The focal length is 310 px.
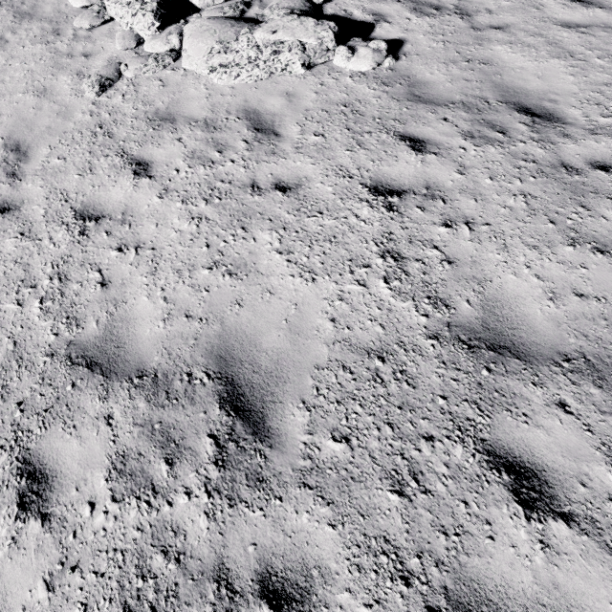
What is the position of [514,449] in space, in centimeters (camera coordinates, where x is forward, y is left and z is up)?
(249, -170, -117)

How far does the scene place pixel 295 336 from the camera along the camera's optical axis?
3.22 m

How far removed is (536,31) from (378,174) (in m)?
5.12

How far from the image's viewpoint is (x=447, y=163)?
4156 millimetres

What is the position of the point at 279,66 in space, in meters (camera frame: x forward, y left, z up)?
(5.42, 0.47, 4.24)

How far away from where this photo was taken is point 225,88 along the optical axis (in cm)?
541

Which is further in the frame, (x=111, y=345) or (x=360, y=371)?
(x=111, y=345)

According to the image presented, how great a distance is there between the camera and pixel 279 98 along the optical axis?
16.9ft

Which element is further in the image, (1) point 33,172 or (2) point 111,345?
(1) point 33,172

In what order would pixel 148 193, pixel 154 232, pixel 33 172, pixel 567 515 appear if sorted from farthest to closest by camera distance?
pixel 33 172 → pixel 148 193 → pixel 154 232 → pixel 567 515

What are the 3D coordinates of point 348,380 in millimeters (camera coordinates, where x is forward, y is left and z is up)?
(2920, -406, -707)

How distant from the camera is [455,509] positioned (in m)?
2.32

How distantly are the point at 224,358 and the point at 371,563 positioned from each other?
2.10 metres

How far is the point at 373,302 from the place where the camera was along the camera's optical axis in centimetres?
330

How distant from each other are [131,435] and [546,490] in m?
3.51

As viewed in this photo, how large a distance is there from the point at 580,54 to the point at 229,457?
819 cm

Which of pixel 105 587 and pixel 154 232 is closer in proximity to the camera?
pixel 105 587

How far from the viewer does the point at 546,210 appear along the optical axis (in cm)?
366

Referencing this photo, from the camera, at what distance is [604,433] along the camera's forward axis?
2.49 metres

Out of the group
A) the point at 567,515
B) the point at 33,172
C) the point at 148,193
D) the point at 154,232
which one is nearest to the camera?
the point at 567,515

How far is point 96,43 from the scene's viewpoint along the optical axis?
654cm

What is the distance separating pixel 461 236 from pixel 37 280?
206 inches

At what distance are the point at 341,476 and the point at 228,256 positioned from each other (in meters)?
2.68
